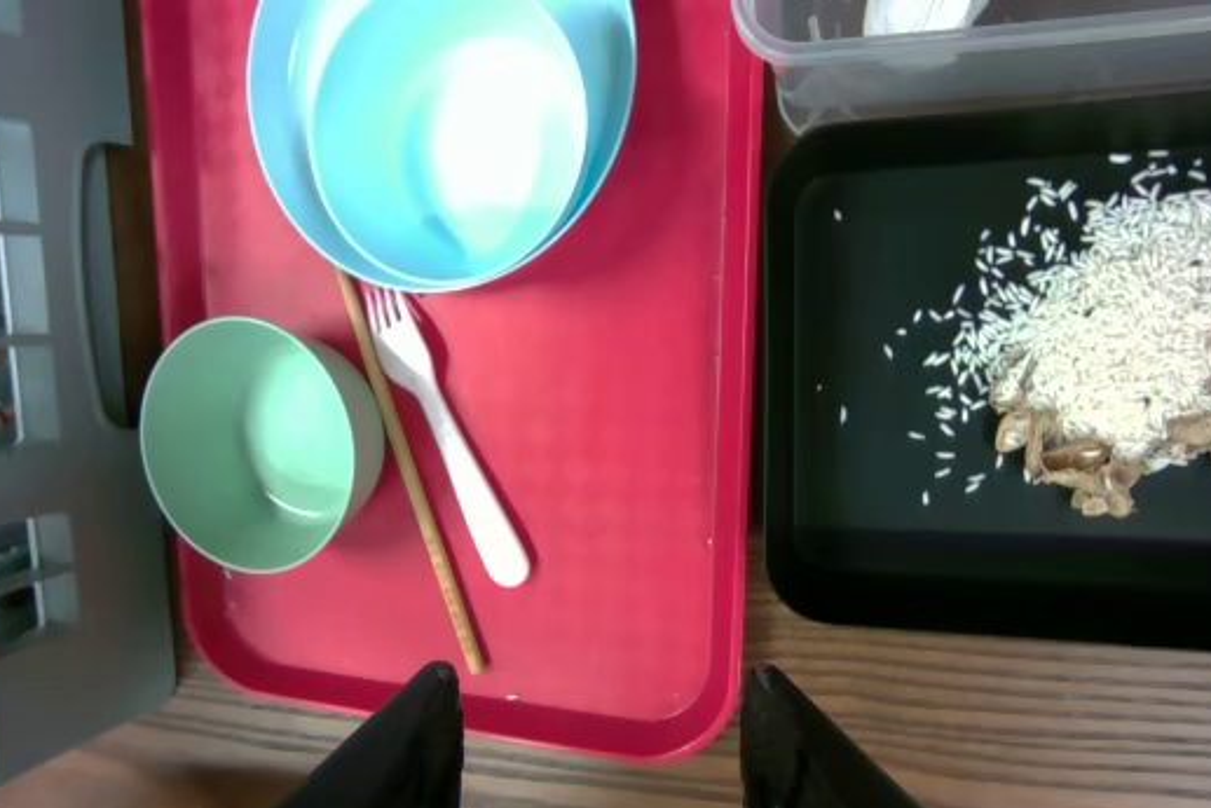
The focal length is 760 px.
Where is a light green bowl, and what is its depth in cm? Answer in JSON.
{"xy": [261, 429], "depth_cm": 39.3}
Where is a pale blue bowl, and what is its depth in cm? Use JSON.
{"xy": [448, 115], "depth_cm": 34.0}
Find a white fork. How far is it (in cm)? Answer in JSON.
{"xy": [406, 361], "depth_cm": 36.0}
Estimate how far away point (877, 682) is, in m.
0.331
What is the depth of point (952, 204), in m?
0.295
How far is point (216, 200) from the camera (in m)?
0.387
